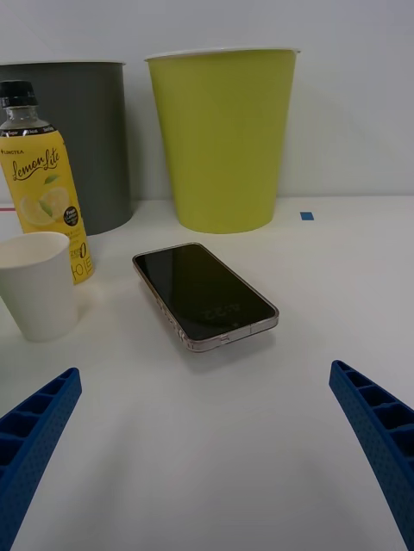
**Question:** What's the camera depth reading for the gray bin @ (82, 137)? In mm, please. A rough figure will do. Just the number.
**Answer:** 448

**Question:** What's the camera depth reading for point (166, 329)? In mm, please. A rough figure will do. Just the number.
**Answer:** 314

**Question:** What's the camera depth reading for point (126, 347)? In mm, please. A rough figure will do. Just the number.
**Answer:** 294

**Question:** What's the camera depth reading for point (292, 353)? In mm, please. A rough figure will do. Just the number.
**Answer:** 280

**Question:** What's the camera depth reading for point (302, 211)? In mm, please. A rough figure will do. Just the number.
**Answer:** 572

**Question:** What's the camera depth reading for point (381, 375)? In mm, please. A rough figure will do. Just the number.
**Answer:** 255

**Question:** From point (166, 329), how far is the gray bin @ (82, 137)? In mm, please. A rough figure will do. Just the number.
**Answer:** 299

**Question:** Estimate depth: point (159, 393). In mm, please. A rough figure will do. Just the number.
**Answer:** 249

